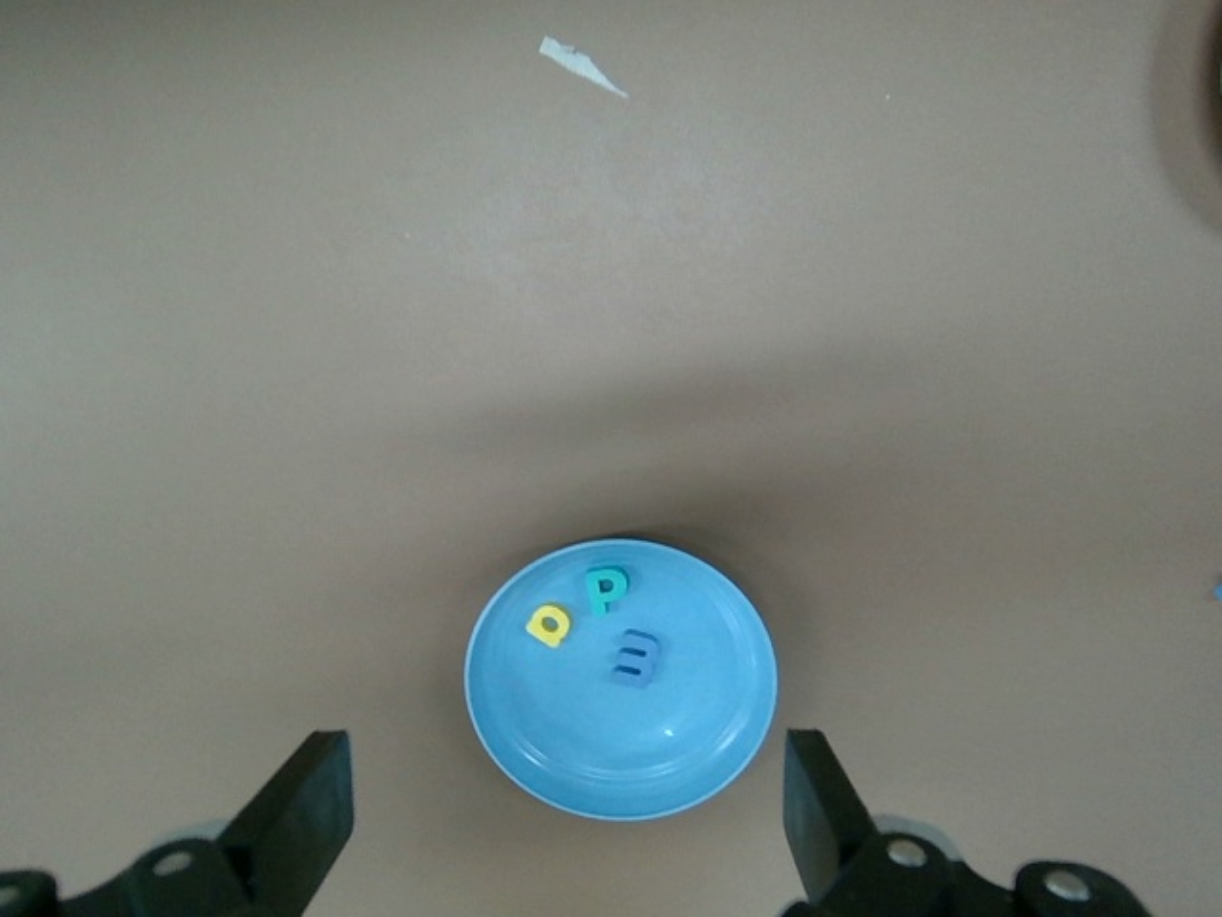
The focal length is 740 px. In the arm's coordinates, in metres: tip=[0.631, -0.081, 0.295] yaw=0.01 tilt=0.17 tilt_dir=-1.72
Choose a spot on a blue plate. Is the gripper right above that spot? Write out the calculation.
Blue plate: at (621, 663)
Where the gripper would land: (613, 441)
Offset right in the image ≈ 0.003 m
Offset up in the image ≈ -0.144 m
Image right, in the arm's axes = (cos(yaw), sin(yaw)) = (cos(0.01), sin(0.01)) = (1.000, 0.010)
Image up, in the arm's axes = (-sin(yaw), cos(yaw)) = (-0.010, 1.000)
Move = offset right · image right + offset up · image up = 0.003 · (1.000, 0.010) + (-0.144) · (-0.010, 1.000) = (0.004, -0.144) m
Target = tip + move = (0.631, -0.081) + (0.004, -0.144) = (0.635, -0.225) m
Distance to move = √(0.004² + (-0.144)²) = 0.144 m
Lined up (within 0.02 m)? 0.144 ≥ 0.02, so no
